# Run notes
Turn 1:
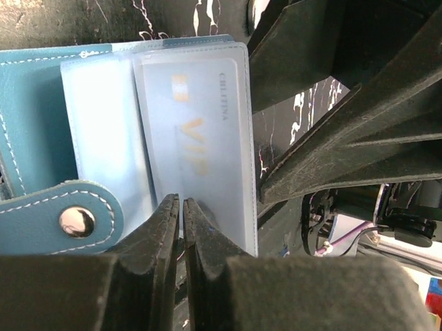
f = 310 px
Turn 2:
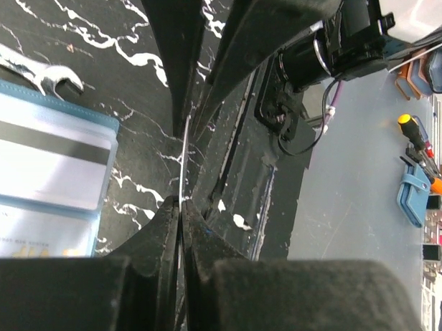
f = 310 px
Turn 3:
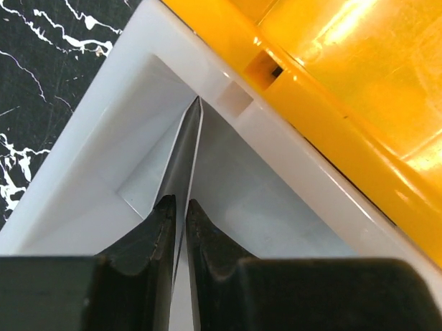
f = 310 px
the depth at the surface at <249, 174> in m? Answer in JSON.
{"estimate_m": 0.162}
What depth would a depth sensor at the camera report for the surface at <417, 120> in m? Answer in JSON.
{"estimate_m": 0.136}
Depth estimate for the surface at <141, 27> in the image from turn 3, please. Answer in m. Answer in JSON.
{"estimate_m": 0.078}
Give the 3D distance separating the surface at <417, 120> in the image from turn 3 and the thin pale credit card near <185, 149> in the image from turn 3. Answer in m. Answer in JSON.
{"estimate_m": 0.097}
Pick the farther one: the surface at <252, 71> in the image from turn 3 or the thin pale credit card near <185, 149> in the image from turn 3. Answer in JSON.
{"estimate": "thin pale credit card near <185, 149> in the image from turn 3"}
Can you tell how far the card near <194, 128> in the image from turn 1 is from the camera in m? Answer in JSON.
{"estimate_m": 0.131}
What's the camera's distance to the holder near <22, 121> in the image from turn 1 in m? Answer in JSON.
{"estimate_m": 0.096}
